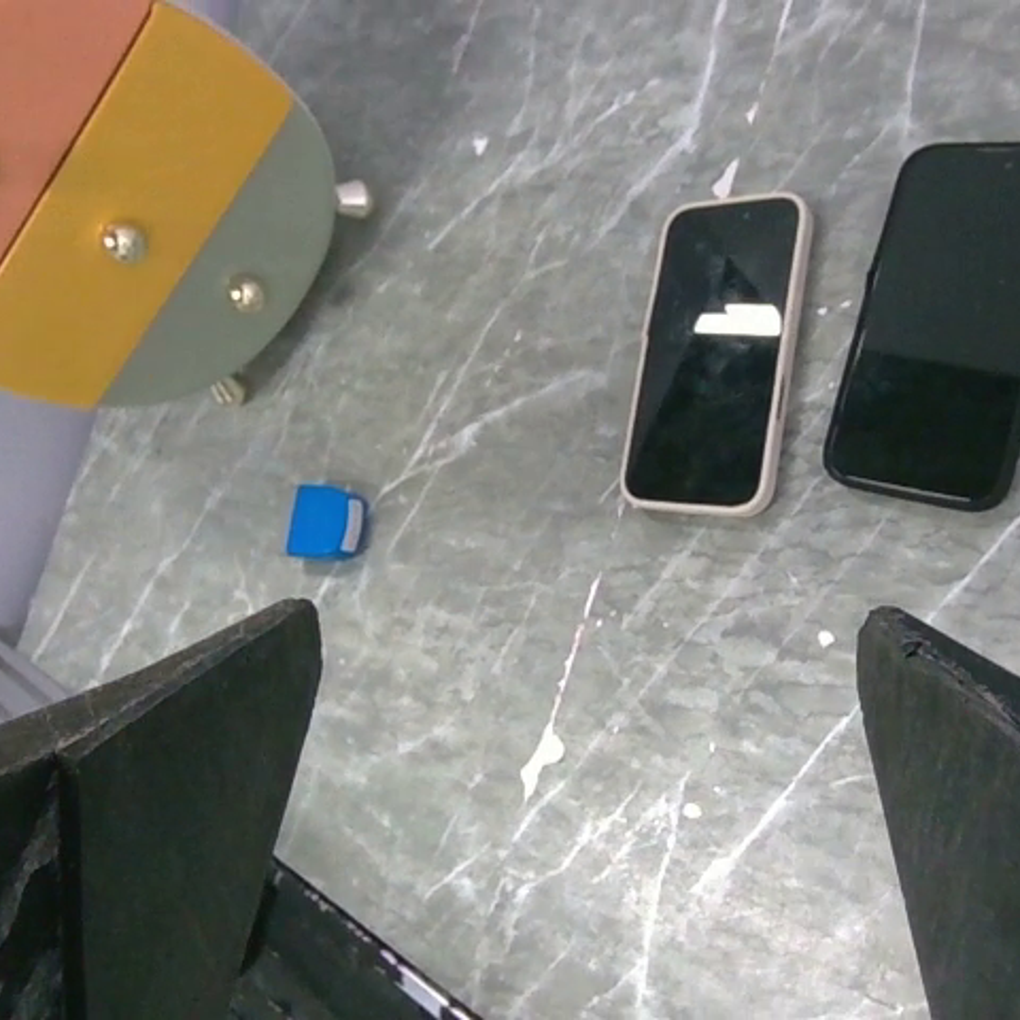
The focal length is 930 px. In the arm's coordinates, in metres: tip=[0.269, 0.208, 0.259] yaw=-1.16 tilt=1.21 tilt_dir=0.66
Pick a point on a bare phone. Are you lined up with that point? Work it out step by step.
Bare phone: pixel (957, 319)
Going straight down, the gripper lands at: (963, 700)
Offset right in the image ≈ 0.015 m
Offset up in the image ≈ 0.149 m
Image right, in the arm's axes = (cos(yaw), sin(yaw)) = (cos(-1.16), sin(-1.16)) = (0.399, -0.917)
Image up, in the arm's axes = (-sin(yaw), cos(yaw)) = (0.917, 0.399)
Move = offset right × image right + offset up × image up = 0.015 × (0.399, -0.917) + 0.149 × (0.917, 0.399) = (0.143, 0.046) m
New position = tip + move = (0.269, 0.208) + (0.143, 0.046) = (0.412, 0.254) m
Distance to move = √(0.143² + 0.046²) = 0.150 m
Lined up (within 0.02 m)? 0.150 ≥ 0.02, so no
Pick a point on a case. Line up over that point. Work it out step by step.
Case: pixel (695, 500)
Going straight down, the gripper lands at: (963, 700)
Offset right in the image ≈ -0.106 m
Offset up in the image ≈ 0.091 m
Image right, in the arm's axes = (cos(yaw), sin(yaw)) = (cos(-1.16), sin(-1.16)) = (0.399, -0.917)
Image up, in the arm's axes = (-sin(yaw), cos(yaw)) = (0.917, 0.399)
Move = offset right × image right + offset up × image up = -0.106 × (0.399, -0.917) + 0.091 × (0.917, 0.399) = (0.041, 0.134) m
New position = tip + move = (0.269, 0.208) + (0.041, 0.134) = (0.310, 0.342) m
Distance to move = √(0.041² + 0.134²) = 0.140 m
Lined up before moving (within 0.02 m)? 0.140 ≥ 0.02, so no
